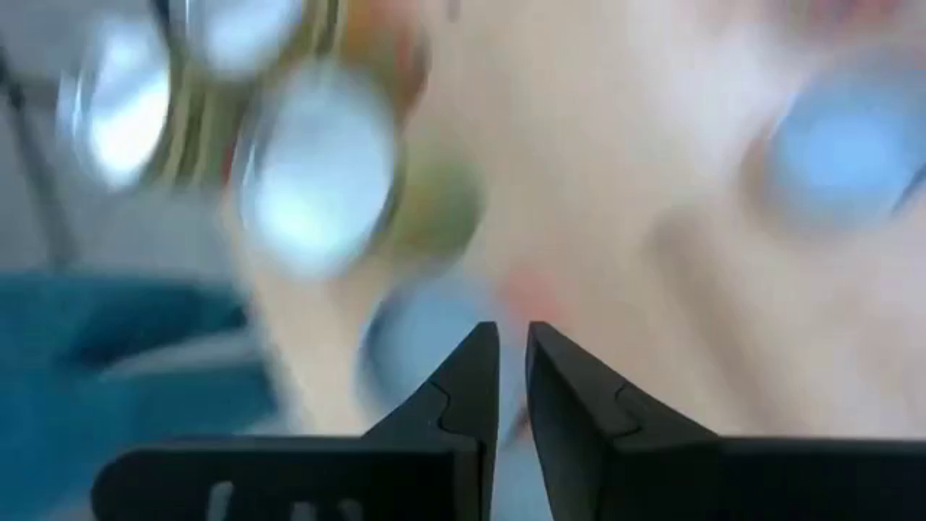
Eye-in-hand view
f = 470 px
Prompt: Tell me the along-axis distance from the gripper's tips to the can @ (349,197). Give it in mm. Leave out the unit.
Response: 69

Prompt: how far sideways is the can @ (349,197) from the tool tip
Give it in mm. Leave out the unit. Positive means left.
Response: 53

